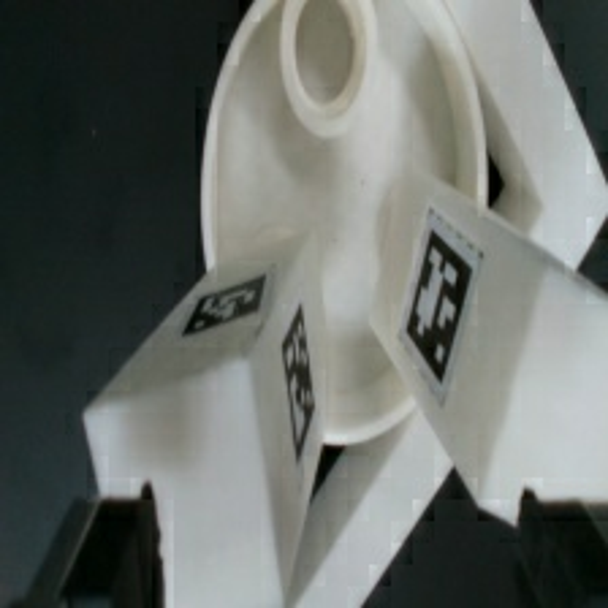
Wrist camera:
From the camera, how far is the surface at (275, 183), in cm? Close to 16.6 cm.
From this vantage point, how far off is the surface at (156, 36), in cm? The camera is 16.4 cm from the surface at (156, 36).
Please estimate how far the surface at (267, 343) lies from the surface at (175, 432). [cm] Looks like 2.2 cm.
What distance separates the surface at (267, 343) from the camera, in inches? Close to 3.8 in.
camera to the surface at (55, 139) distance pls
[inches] 6.6 in, roughly.
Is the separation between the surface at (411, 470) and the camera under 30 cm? yes
